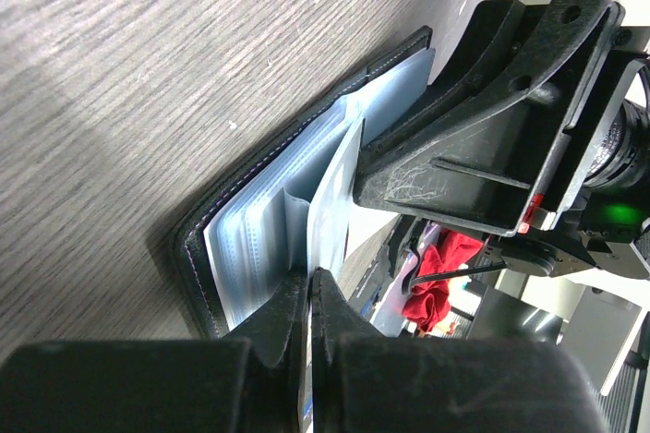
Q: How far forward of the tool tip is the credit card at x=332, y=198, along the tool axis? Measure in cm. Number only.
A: 1.8
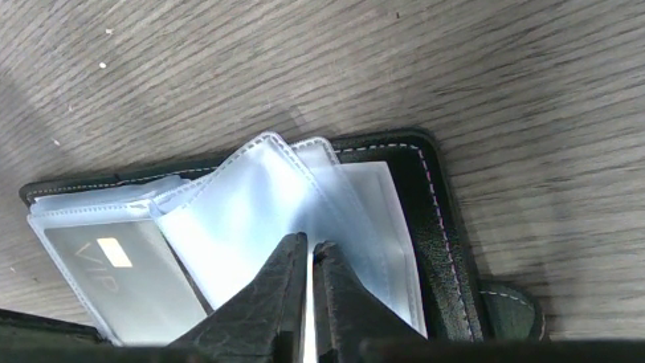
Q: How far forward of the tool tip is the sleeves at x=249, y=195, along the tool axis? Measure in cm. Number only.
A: 1.0
